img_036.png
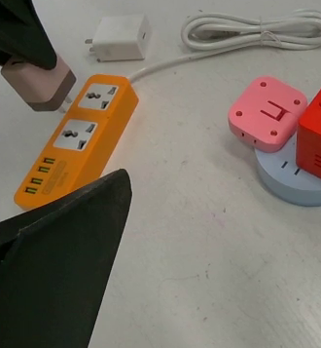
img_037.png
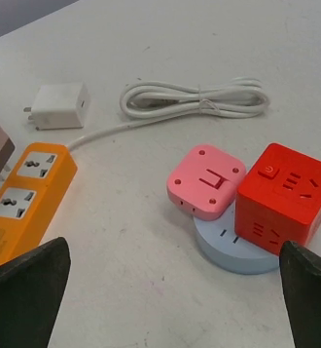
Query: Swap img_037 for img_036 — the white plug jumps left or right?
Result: right
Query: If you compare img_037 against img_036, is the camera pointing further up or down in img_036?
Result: down
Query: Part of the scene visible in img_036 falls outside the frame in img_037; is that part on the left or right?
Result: left
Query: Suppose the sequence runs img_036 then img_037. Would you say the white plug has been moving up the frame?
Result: no
